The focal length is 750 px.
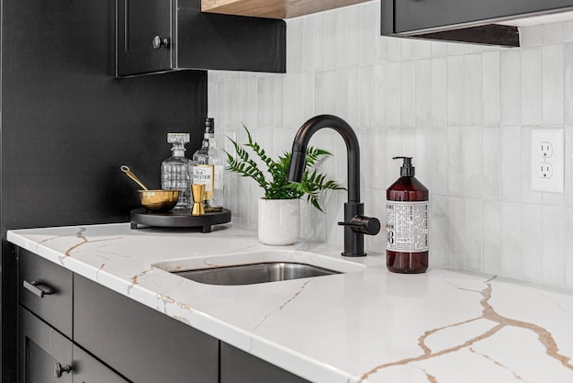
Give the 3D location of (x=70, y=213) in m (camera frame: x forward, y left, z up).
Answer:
(2.50, 0.72, -0.07)

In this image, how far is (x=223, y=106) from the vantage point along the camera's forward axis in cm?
265

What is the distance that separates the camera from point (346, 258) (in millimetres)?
1857

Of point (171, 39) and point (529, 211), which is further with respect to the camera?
point (171, 39)

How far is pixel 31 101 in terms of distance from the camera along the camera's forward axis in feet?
7.96

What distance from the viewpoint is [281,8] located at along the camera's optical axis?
2.10 meters

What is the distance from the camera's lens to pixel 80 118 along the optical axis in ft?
8.24

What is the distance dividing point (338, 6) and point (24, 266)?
4.06ft

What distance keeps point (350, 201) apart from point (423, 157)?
0.21m

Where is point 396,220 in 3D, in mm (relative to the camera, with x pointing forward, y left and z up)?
(1622, -238, -64)

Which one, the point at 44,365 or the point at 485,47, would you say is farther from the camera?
the point at 44,365

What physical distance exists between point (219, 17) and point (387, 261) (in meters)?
0.95

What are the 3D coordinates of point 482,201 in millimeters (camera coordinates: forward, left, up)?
(1647, -431, -22)

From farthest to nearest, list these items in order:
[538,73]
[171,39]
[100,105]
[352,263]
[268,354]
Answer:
[100,105] → [171,39] → [352,263] → [538,73] → [268,354]

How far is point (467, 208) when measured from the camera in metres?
1.68

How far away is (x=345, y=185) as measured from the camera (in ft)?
6.77

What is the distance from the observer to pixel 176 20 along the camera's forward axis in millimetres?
2122

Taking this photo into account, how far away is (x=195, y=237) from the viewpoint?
226cm

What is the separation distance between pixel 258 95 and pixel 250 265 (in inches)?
27.9

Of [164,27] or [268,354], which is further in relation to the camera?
[164,27]

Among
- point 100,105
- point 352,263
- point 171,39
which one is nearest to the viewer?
point 352,263

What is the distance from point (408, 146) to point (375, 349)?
0.86 meters

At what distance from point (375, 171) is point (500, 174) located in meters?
0.41
